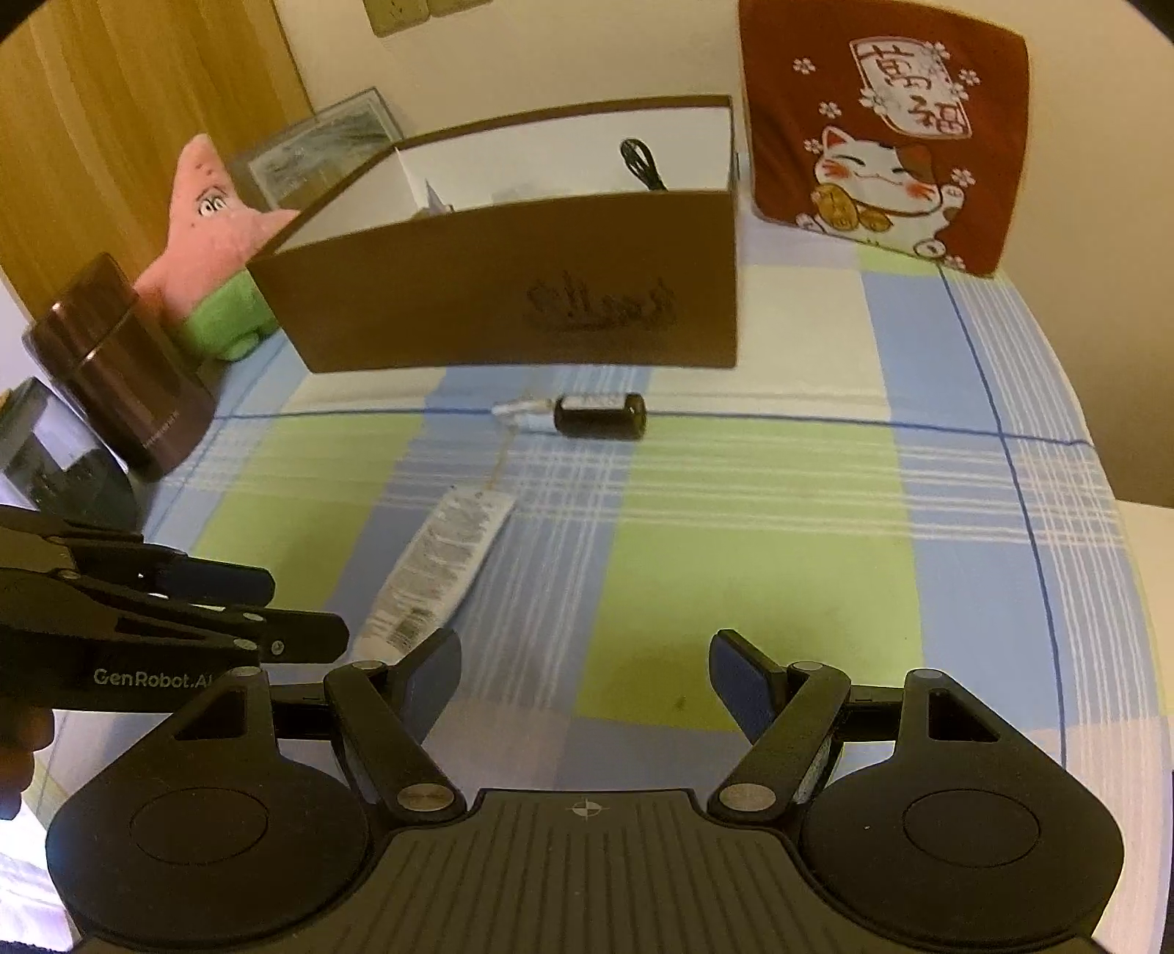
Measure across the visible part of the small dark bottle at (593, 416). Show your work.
Actual span ≈ 5.2 cm
Opposite edges: (553, 416), (646, 416)
Apparent span = 646 - 553 = 93 px
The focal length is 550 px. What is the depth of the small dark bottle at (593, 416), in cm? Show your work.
Distance = focal length · actual span / apparent span = 550 · 5.2 / 93 = 30.8 cm
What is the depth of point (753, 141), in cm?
37.1
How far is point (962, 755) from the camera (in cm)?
5.7
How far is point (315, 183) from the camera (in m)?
0.533
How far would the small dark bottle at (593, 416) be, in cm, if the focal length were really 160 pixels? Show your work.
Distance = focal length · actual span / apparent span = 160 · 5.2 / 93 = 8.9 cm
